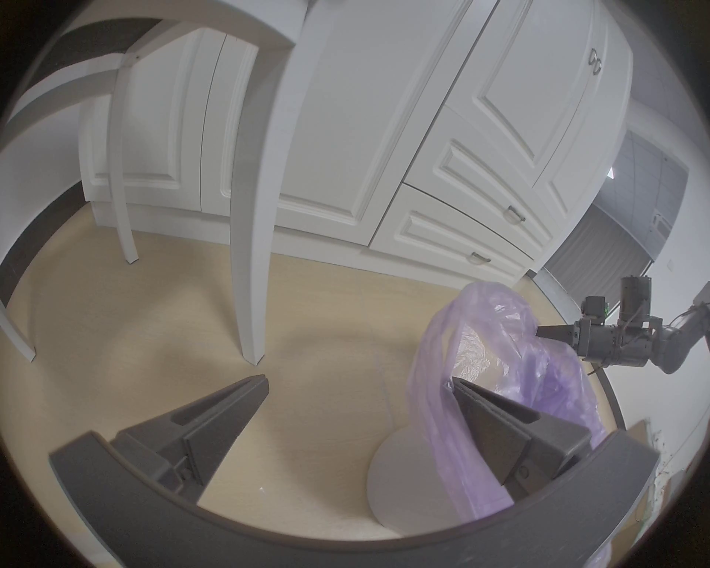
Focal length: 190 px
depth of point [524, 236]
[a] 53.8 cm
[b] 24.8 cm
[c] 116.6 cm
[a]
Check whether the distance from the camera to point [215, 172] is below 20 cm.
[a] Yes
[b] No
[b]
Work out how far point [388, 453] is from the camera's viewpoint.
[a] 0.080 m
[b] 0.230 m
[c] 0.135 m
[b]
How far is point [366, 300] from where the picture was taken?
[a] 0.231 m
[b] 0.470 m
[b]
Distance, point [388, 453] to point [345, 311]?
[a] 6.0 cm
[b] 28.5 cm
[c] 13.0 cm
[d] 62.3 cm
[b]
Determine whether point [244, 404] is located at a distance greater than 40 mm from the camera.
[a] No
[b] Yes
[b]
